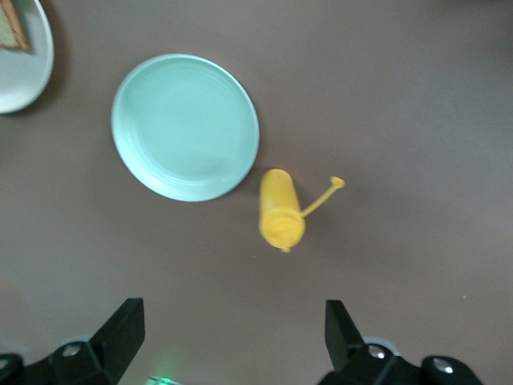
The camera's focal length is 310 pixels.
**Is the mustard bottle positioned to the left of the end effector?**
no

**Does the mustard bottle appear to the left or to the right of the plate @ (186,134) in the frame?**
right

**For moving the plate @ (186,134) to the mustard bottle, state the direction in the image: up or down.**
down

